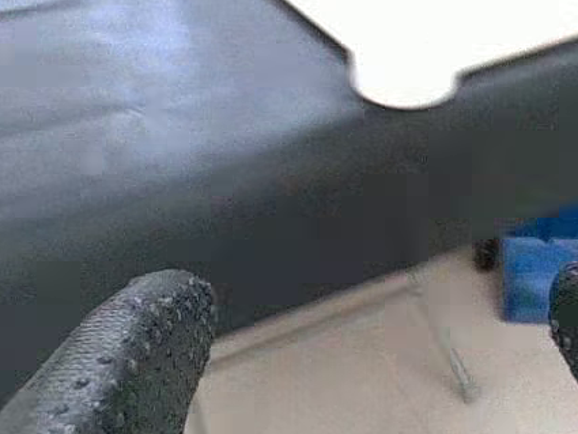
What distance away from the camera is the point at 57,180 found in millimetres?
276

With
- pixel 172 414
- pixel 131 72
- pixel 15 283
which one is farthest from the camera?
pixel 131 72

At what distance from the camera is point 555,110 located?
291mm

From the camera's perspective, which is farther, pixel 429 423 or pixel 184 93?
pixel 429 423

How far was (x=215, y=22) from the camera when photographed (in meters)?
0.392

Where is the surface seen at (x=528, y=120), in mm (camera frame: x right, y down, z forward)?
(130, -53, 288)

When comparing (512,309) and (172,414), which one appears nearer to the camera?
(172,414)

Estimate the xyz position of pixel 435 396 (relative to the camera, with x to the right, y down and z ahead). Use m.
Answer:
(0.250, 0.305, 0.902)

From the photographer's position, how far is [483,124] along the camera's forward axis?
0.926ft

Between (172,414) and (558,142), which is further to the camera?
(558,142)

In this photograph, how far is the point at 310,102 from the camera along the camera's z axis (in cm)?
29.4

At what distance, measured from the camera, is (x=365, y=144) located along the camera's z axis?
0.898 feet

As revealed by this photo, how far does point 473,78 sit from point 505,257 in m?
0.753

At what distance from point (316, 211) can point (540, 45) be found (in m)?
0.154

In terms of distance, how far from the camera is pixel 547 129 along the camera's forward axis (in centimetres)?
29.4

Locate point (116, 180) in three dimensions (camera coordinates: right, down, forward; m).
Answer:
(-0.081, -0.017, 0.271)

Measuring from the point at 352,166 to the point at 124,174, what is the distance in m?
0.110

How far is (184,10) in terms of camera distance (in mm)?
417

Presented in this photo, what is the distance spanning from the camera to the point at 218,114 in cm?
29.8

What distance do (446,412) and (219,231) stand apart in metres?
0.749

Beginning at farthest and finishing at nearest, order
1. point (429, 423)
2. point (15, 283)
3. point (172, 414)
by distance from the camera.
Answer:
point (429, 423) > point (15, 283) > point (172, 414)

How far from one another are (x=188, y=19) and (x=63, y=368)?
0.373m

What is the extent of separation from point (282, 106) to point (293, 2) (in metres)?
0.126
